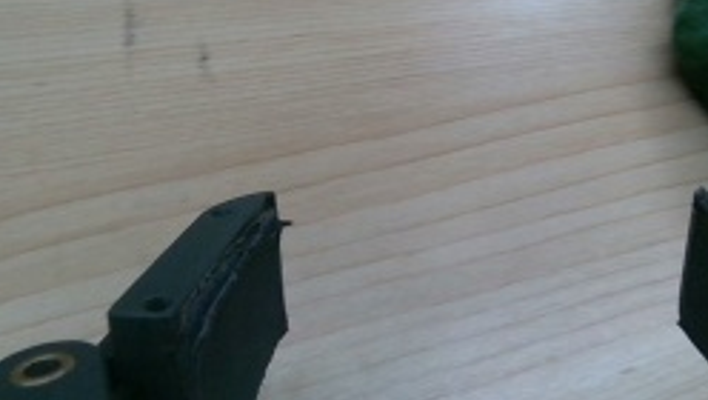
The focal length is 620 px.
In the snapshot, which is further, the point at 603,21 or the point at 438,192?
the point at 603,21

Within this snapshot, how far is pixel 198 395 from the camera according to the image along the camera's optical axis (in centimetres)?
7.1

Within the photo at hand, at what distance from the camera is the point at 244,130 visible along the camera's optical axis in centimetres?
17.8

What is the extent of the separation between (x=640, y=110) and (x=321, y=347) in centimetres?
12.3

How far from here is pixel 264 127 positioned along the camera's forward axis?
0.179 metres

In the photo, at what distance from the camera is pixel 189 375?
2.74 inches

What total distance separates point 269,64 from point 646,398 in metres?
0.139

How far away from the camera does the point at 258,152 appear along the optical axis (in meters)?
0.174

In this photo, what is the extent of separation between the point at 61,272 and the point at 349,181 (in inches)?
2.87

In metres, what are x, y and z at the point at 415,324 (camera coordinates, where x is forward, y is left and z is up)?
(0.148, -0.015, -0.030)

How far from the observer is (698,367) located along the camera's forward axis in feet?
0.468

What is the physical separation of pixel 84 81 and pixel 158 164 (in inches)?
1.48

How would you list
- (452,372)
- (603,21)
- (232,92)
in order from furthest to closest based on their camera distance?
(603,21) → (232,92) → (452,372)

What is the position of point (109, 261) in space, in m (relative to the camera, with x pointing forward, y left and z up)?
(0.156, 0.058, -0.015)

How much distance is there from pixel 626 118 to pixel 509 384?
0.094 metres

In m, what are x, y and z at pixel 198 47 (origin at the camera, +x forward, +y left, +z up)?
(0.194, 0.047, 0.046)

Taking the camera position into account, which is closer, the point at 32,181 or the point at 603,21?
the point at 32,181

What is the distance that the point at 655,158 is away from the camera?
177mm

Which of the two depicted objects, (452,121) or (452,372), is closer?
(452,372)

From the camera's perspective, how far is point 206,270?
77 millimetres

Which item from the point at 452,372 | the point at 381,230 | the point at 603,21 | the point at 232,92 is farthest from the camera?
the point at 603,21

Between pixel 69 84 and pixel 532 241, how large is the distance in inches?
5.39

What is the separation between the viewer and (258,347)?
91 mm
